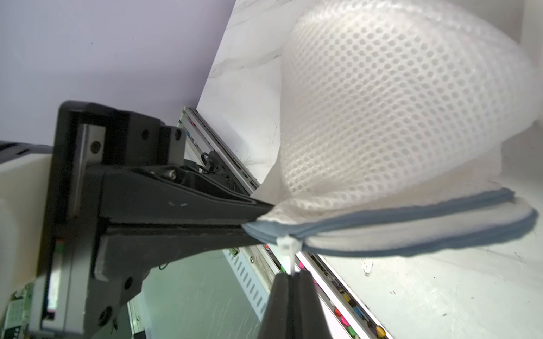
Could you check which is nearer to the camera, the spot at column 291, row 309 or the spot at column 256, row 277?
spot at column 291, row 309
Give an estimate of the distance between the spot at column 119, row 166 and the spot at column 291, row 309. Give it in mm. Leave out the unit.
101
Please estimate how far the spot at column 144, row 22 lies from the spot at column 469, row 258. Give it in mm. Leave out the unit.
663
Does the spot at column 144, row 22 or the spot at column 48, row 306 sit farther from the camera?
spot at column 144, row 22
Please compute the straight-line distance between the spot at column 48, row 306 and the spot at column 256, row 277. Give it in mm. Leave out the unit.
307
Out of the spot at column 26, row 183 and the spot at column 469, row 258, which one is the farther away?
spot at column 469, row 258
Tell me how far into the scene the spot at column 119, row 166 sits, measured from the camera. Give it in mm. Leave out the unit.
123
